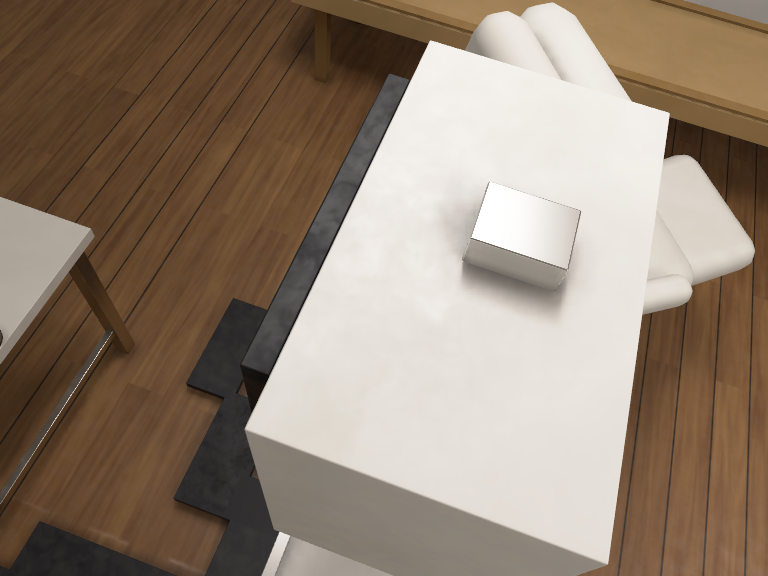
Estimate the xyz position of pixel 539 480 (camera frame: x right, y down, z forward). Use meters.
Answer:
(0.133, 0.165, 0.540)

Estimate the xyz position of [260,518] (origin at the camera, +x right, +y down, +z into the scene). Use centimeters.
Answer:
(-39.9, 74.5, 204.2)

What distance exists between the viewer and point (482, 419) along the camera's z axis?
56.4 centimetres

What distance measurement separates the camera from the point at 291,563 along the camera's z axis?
149.2 centimetres

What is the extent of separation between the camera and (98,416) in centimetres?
221.1

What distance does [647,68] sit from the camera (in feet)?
8.624

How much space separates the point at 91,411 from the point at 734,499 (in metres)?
2.315

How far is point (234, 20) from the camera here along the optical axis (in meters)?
3.355

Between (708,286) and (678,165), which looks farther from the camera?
(708,286)

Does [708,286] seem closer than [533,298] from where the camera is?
No

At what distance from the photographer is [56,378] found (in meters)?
2.266

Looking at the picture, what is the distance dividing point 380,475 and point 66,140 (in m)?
2.824

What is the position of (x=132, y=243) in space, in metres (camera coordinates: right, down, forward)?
(-1.030, -0.182, 2.586)

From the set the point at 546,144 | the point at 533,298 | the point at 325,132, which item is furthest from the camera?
the point at 325,132

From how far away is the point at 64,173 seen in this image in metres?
2.735

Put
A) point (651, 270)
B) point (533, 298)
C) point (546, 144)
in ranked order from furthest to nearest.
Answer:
point (651, 270) > point (546, 144) > point (533, 298)

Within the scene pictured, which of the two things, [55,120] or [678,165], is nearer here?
[678,165]

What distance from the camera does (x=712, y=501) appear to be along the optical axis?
2.264m

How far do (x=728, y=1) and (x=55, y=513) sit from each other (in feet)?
11.550

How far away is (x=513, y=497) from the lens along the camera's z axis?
53.1cm

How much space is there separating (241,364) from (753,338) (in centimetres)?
264.9

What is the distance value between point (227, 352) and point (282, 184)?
86.4cm

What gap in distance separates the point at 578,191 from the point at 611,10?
8.236 ft
